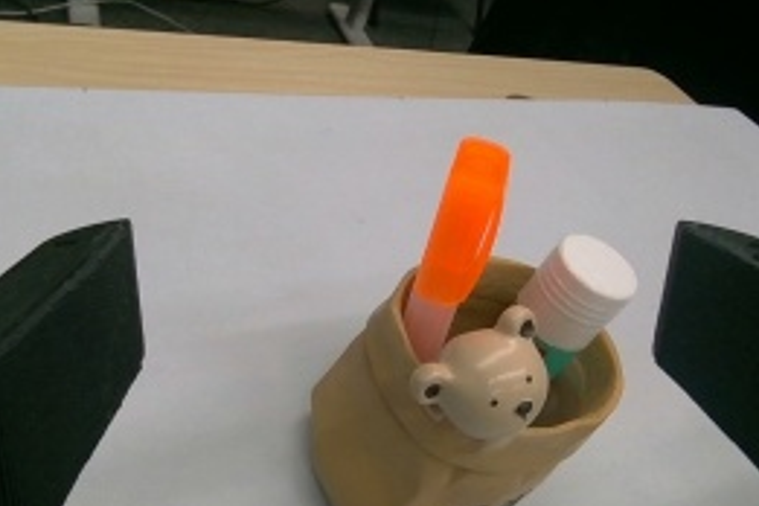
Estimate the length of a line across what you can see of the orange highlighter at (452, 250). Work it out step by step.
Real size ~ 1.5 cm
Edge pixels: (428, 242), (486, 261)
Apparent size = sqrt((486 - 428)**2 + (261 - 242)**2) = 61 px
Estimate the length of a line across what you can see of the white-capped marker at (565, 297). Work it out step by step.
Real size ~ 2.4 cm
Edge pixels: (536, 270), (598, 328)
Apparent size = sqrt((598 - 536)**2 + (328 - 270)**2) = 85 px
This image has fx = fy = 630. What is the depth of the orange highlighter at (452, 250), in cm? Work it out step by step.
Distance = focal length * real size / apparent size = 630 * 1.5 / 61 = 15.5 cm
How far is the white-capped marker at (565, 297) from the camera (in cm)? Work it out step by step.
Distance = focal length * real size / apparent size = 630 * 2.4 / 85 = 17.8 cm
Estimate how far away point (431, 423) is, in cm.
16.9
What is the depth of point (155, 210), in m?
0.290
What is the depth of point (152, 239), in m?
0.278
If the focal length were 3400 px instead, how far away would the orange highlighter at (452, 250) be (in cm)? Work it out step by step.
Distance = focal length * real size / apparent size = 3400 * 1.5 / 61 = 83.6 cm
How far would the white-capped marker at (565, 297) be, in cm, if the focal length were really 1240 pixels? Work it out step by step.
Distance = focal length * real size / apparent size = 1240 * 2.4 / 85 = 35.0 cm
